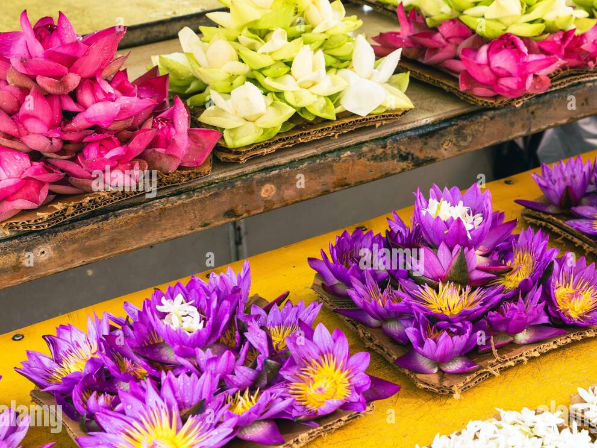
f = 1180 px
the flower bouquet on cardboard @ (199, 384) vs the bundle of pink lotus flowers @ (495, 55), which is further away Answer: The bundle of pink lotus flowers
